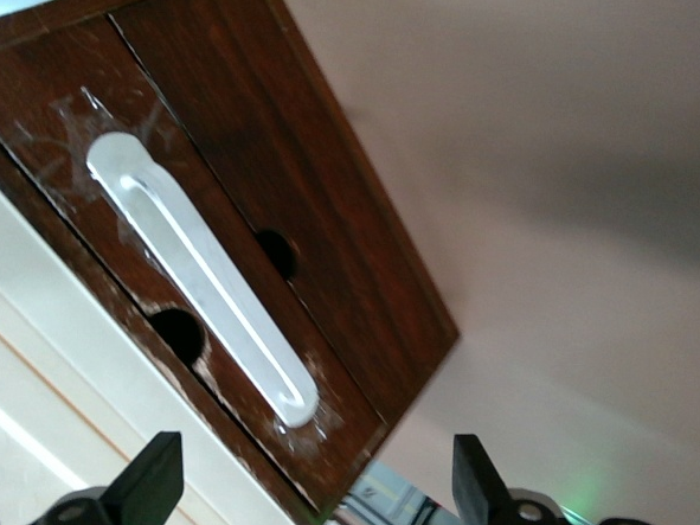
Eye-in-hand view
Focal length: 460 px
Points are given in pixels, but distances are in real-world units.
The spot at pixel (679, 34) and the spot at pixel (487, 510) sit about 0.210 m from each other.
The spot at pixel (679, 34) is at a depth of 0.198 m.
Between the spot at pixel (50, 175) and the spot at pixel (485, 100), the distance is 0.240 m.
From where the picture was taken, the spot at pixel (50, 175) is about 0.225 m away.
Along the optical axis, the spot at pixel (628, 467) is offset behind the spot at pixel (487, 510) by 0.305 m.
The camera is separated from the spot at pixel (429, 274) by 0.419 m.
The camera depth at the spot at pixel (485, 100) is 0.276 m.
